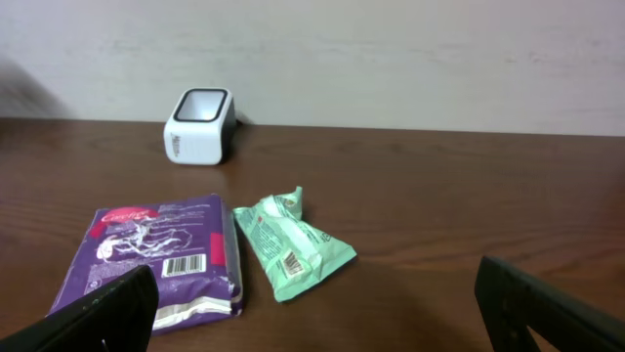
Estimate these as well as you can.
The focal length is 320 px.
how far is the white label at column 189, row 264 off the gripper centerline, left or right? Roughly is fine. -> 93mm to the left
How far are the fingers' ends from the purple pack? Roughly is fine. -> 208mm
teleop check: sideways distance from claw to the green packet? Roughly is fine. -> 9mm to the left
